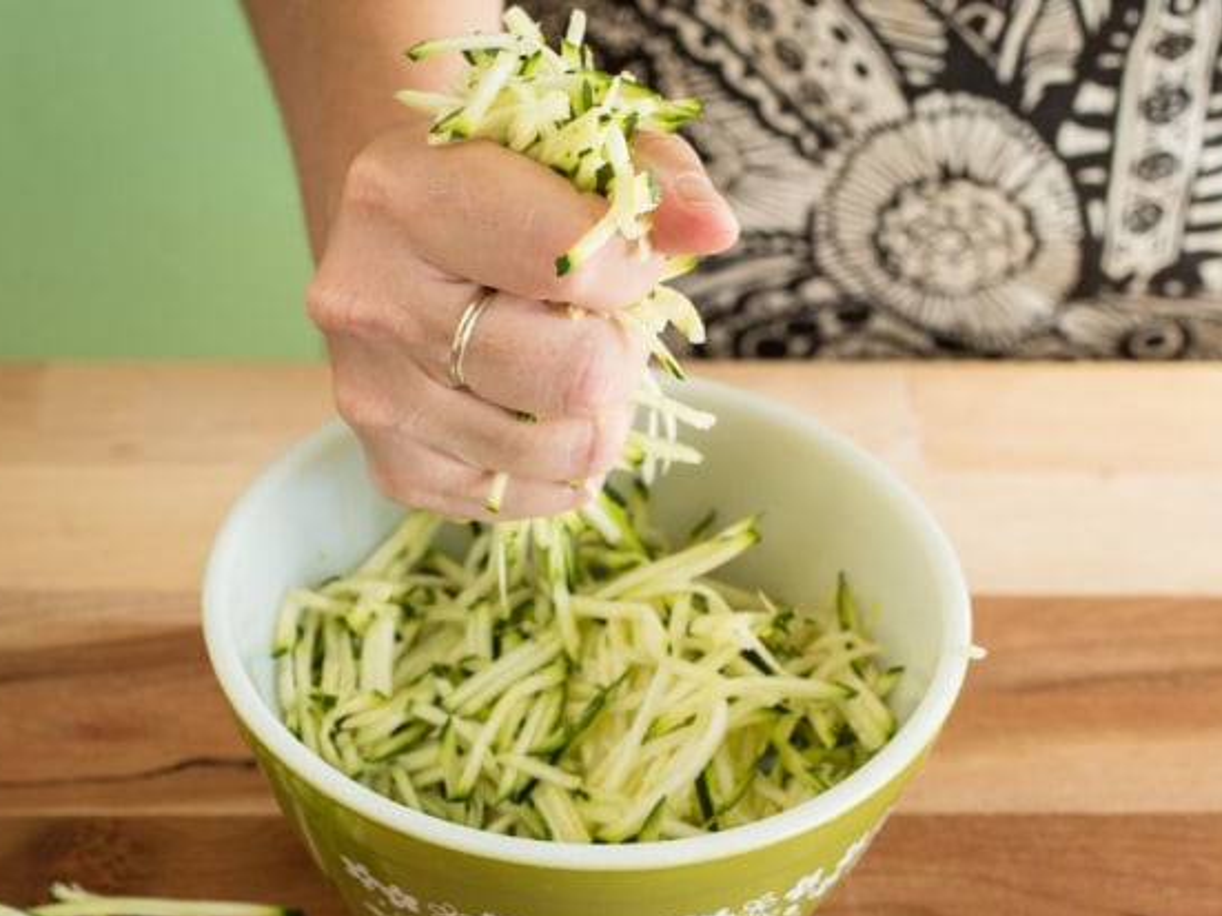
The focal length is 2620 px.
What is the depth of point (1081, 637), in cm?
71.8
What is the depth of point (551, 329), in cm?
54.7
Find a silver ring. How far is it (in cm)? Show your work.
Location: (466, 336)
Edges: (451, 384), (482, 289)
Apparent size = sqrt((482 - 451)^2 + (384 - 289)^2) = 100 px
True size: about 2.1 cm
Distance = focal length * true size / apparent size = 2620 * 2.1 / 100 = 55.0 cm
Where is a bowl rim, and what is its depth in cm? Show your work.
Location: (562, 850)
Edges: (222, 684), (968, 664)
Apparent size = sqrt((968 - 222)^2 + (684 - 664)^2) = 746 px
True size: about 16.2 cm
Distance = focal length * true size / apparent size = 2620 * 16.2 / 746 = 56.9 cm
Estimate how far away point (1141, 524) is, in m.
0.753
